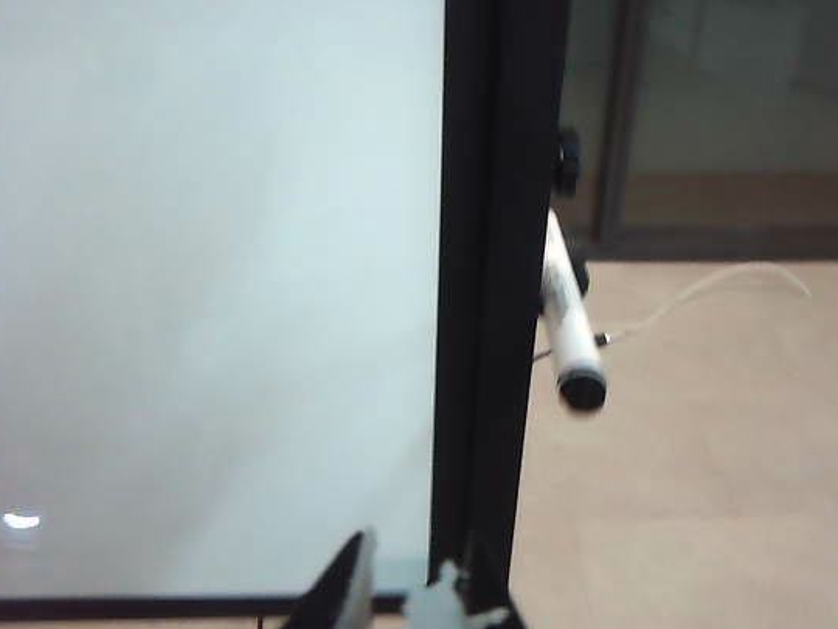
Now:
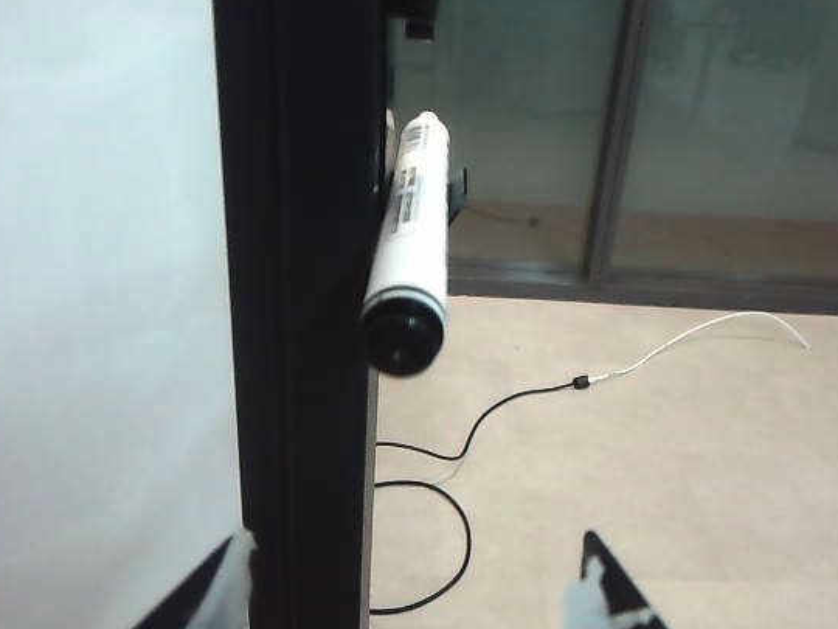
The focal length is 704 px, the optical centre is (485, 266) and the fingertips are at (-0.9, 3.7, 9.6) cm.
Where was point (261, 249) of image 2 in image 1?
[464, 326]
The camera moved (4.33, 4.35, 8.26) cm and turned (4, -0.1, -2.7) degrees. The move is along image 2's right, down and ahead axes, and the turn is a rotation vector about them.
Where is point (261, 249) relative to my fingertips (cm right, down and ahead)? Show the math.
Match in image 1: (464, 326)
Lens distortion: small
With the camera's turn undone = (464, 326) rotated by (-4, 0.1, 2.7) degrees = (461, 375)
Parallax in x = 461 - 261 = 200 px
Pixels from centre = 461 - 485 = -24 px
Depth = (focal length × move right - pixels from centre × move ahead) / parallax = (704 × 4.33 - (-24) × 8.26) / 200 = (3048.32 - (-198.24)) / 200 = 3246.56 / 200 = 16.2 cm
Right of the camera = (x - centre x) × depth / focal length = (261 - 485) × 16.2 / 704 = -5.2 cm
Down from the camera = (y - centre y) × depth / focal length = (249 - 266) × 16.2 / 704 = -0.4 cm
Offset = (right, down, depth) - fingertips = (-5.2, -0.4, 16.2) - (-0.9, 3.7, 9.6) = (-4.3, -4.1, 6.6) cm
Between the fingers? no
